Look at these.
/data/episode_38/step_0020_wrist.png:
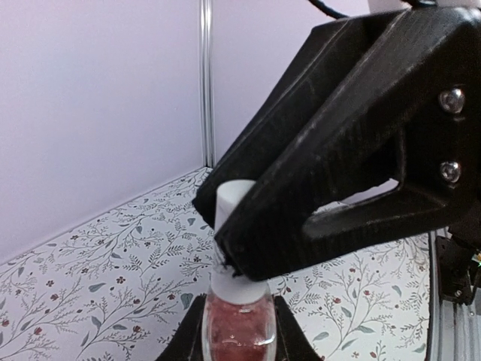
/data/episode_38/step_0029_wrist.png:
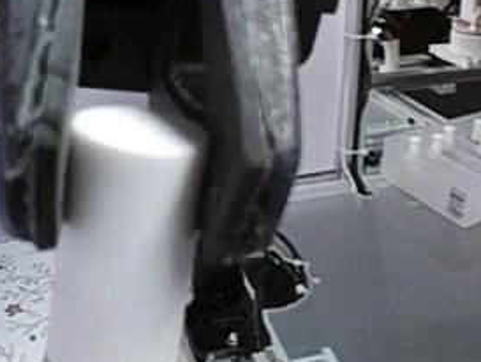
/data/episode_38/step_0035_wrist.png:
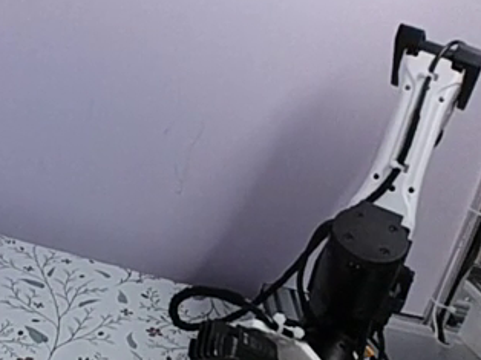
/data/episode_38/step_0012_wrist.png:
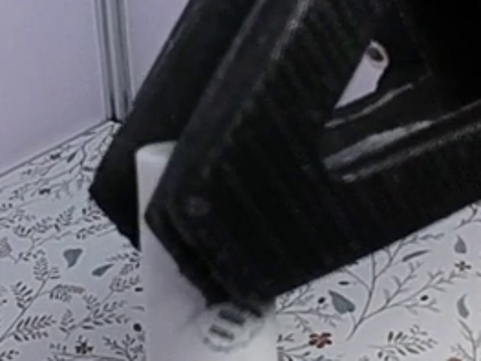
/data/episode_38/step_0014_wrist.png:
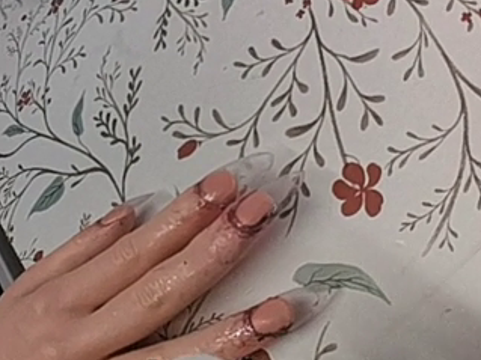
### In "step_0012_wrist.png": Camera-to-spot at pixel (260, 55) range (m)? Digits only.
0.061

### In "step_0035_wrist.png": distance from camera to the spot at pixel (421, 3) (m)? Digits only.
0.692

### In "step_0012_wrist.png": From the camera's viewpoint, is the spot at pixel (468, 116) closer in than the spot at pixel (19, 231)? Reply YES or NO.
YES

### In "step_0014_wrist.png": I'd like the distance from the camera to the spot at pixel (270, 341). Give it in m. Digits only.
0.151

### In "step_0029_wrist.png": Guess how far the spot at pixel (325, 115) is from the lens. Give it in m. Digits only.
0.806

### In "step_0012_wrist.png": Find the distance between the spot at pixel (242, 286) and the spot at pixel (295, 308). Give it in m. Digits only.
0.453

